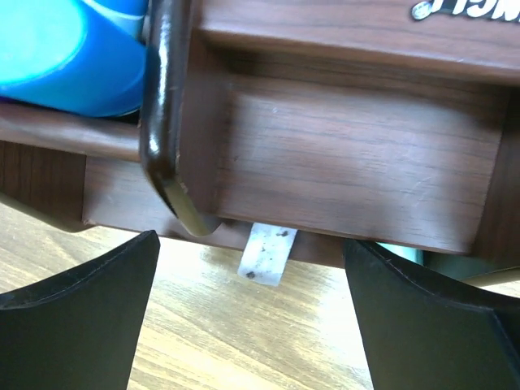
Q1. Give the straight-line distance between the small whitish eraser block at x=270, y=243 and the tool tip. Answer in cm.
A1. 1.1 cm.

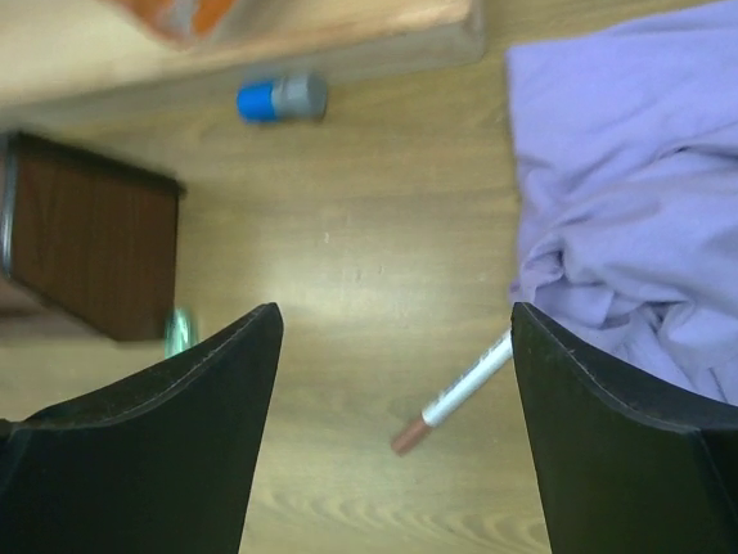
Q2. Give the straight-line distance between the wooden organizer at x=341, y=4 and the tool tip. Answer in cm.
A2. 33.6 cm.

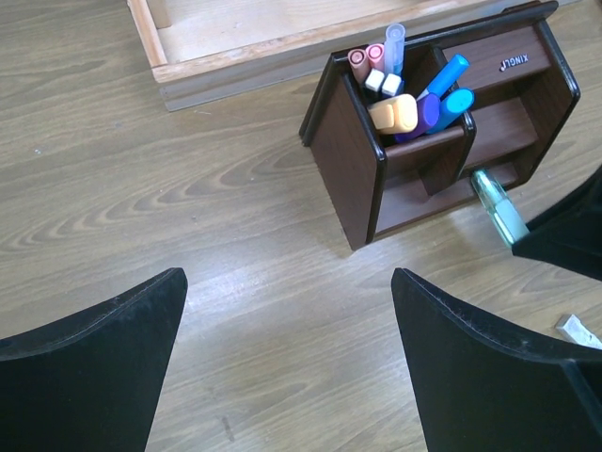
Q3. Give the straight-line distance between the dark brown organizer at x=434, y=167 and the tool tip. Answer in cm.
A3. 22.7 cm.

